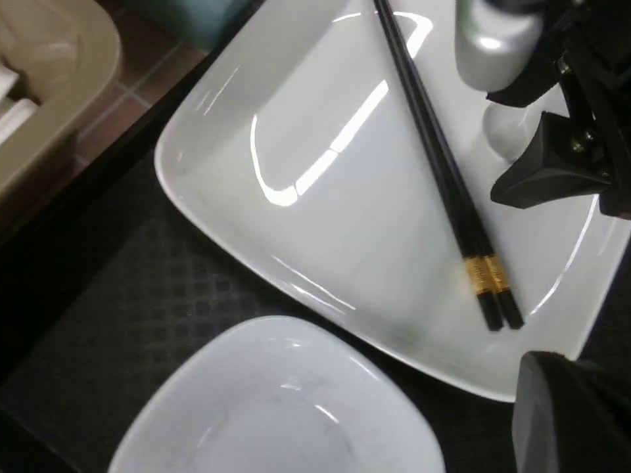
distance to the point at (x=183, y=383) minus distance to the point at (x=566, y=163) (centimeters)	3.5
the point at (x=577, y=157) distance from viewpoint (centimeters)	22.4
the point at (x=212, y=215) to the point at (x=566, y=163) straight line (centimeters)	16.6
depth to the point at (x=431, y=79) (centimeters)	35.3
the point at (x=99, y=428) depth (centimeters)	27.1
measured depth of the point at (x=212, y=215) (centimeters)	29.9
the point at (x=616, y=261) depth value (centimeters)	31.8
